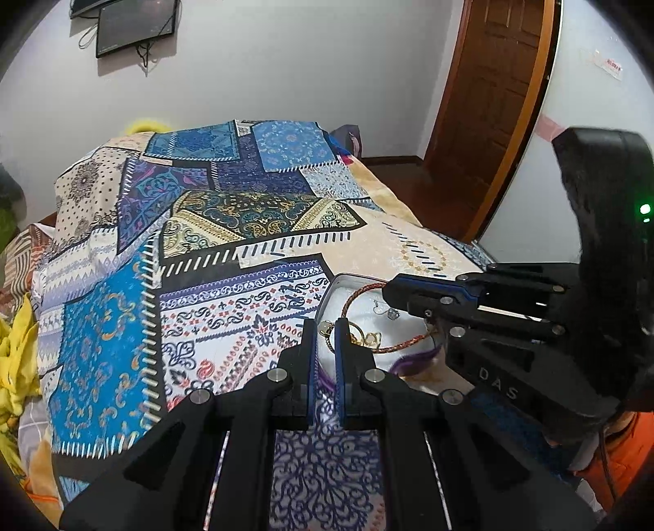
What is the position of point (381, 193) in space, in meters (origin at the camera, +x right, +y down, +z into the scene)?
(0.128, -0.166, 0.570)

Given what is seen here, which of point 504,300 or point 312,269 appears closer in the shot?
point 504,300

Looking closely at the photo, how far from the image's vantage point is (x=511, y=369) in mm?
65

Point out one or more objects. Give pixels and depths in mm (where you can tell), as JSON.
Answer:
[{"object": "small white-lined jewelry box", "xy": [339, 286], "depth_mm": 204}, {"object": "wooden door", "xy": [491, 102], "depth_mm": 1176}, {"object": "small silver earring", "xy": [388, 313]}, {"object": "patterned quilt", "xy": [204, 266], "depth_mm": 223}]

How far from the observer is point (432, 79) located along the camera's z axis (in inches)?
56.61

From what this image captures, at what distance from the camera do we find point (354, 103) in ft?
4.508

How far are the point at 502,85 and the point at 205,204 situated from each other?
6.159 feet

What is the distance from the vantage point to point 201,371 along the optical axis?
0.162 meters

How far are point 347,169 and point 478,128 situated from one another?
4.801ft

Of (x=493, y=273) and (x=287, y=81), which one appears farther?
(x=287, y=81)

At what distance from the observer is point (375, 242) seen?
0.279 meters

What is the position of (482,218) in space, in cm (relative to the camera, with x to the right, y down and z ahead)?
(74.8, -21.8, 104.2)

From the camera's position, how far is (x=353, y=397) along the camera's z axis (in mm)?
71

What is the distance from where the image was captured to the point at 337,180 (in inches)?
22.44

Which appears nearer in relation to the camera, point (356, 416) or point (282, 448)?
point (356, 416)

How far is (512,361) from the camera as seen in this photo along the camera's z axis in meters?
0.075

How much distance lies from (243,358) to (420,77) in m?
2.039

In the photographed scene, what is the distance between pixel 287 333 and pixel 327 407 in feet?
0.228
